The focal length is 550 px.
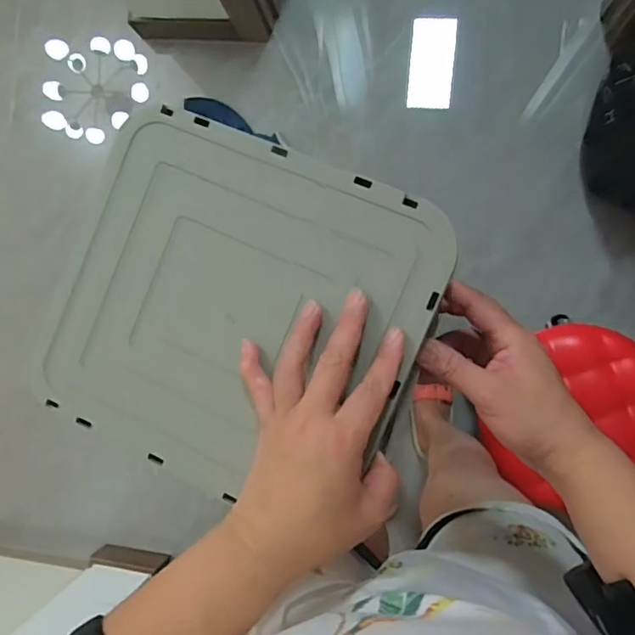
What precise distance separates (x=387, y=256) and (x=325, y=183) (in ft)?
0.21

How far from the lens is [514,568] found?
0.45 metres

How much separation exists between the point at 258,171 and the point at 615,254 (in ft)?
3.45

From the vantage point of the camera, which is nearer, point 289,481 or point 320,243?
point 289,481

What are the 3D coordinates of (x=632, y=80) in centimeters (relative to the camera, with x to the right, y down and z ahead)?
(59.0, -44.5, 103.0)

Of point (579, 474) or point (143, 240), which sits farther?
point (143, 240)

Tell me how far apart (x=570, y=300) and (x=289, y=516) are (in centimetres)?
106.9

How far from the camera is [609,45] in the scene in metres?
1.10

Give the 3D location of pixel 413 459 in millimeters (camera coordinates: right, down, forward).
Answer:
(198, 293, 1131)

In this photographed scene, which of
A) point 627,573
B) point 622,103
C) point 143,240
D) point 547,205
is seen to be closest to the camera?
point 627,573

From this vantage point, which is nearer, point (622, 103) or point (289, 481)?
point (289, 481)

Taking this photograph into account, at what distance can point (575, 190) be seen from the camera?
1.17 metres

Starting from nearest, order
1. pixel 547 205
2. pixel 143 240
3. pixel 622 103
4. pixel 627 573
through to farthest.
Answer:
pixel 627 573
pixel 143 240
pixel 622 103
pixel 547 205

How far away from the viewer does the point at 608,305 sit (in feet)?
3.90

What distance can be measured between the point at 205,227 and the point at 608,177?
1.04 m

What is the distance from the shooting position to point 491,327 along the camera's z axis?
1.219 feet

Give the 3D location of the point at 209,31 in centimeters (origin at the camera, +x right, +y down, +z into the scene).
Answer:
(-23.2, -61.4, 118.0)

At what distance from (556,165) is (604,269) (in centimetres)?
24.6

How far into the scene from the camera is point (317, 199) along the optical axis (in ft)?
1.19

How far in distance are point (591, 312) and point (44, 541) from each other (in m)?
1.34

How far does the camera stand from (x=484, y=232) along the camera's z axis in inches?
49.04

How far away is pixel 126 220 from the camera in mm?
393

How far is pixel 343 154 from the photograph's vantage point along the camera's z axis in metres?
1.33
